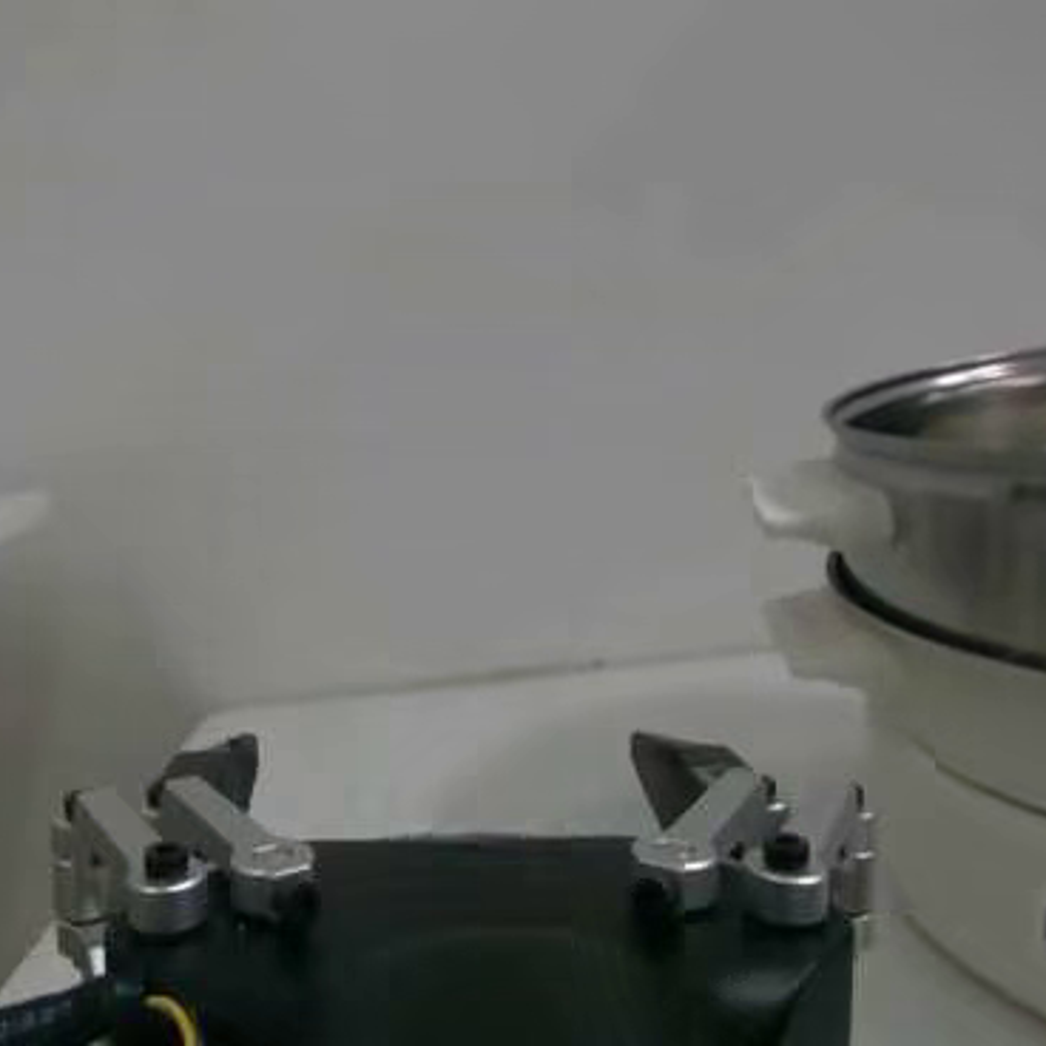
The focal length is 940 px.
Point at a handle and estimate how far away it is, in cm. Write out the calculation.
Pixel: (822, 507)
Endpoints: (754, 505), (891, 505)
Size in pixels = 891 - 754 = 137 px
Real size ≈ 5.0 cm
Distance from the camera = focal length · real size / size in pixels = 940 · 5.0 / 137 = 34.3 cm
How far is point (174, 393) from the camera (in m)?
0.731
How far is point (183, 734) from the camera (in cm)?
79.6
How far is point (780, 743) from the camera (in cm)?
57.5
